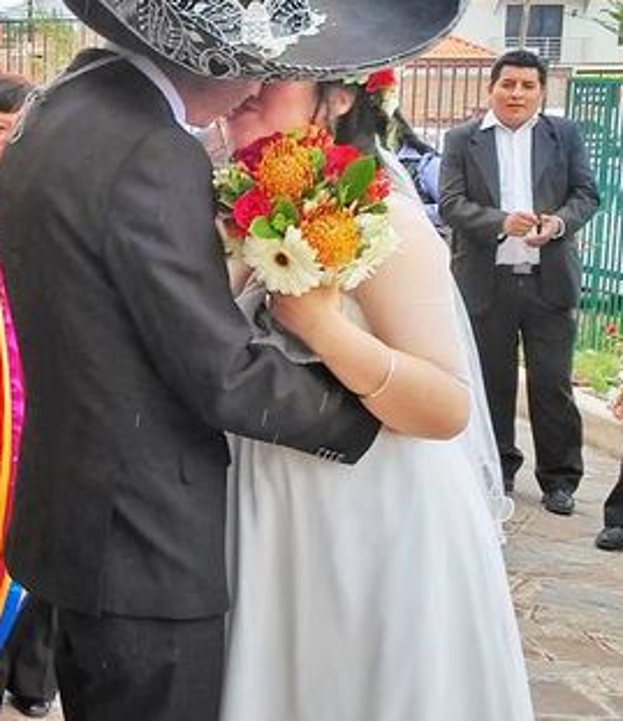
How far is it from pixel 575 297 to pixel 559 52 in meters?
46.4

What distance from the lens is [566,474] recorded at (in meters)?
7.69

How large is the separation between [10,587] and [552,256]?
4474 millimetres

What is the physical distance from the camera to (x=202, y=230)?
86.7 inches

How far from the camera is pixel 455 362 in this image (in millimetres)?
2438

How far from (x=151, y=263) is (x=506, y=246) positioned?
5.45 meters

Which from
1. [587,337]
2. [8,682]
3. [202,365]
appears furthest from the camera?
[587,337]

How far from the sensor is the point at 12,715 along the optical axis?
4.53m

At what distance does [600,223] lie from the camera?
10.8 metres

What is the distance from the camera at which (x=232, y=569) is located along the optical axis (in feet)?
8.37

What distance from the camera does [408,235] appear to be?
244 centimetres

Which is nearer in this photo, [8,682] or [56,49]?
[8,682]

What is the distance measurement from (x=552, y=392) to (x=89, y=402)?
18.0 ft

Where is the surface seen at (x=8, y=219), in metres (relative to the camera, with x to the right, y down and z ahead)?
(-0.43, -0.20, 2.27)

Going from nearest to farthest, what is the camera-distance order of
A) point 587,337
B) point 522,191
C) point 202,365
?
point 202,365
point 522,191
point 587,337

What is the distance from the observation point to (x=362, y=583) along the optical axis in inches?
99.0

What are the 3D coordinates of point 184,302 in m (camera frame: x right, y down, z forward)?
(-0.17, -0.08, 2.14)

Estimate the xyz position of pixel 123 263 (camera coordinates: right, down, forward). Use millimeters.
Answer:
(-247, -128, 2138)

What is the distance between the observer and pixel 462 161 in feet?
24.6

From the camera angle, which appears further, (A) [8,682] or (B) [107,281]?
(A) [8,682]

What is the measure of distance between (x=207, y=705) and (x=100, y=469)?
1.33ft

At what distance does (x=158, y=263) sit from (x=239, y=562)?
61 centimetres
